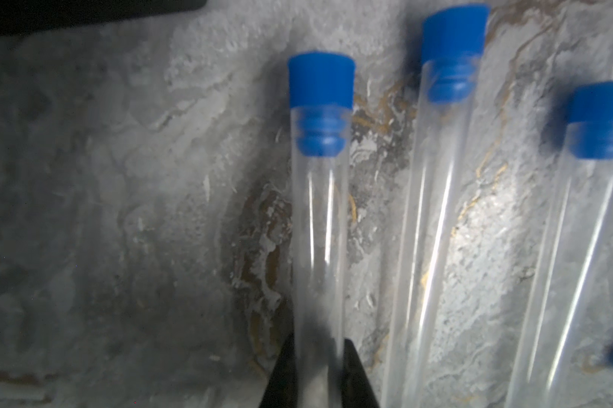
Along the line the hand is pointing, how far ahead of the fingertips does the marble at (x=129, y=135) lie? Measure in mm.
18 millimetres.
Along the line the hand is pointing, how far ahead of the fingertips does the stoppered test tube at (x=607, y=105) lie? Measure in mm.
16 millimetres.
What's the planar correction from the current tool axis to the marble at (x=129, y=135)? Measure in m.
Left: 0.060 metres, then up: 0.073 metres.
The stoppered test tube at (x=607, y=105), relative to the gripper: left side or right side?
Right.
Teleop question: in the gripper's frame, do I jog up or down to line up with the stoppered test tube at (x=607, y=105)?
Up.
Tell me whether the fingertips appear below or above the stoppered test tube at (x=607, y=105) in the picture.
Below.
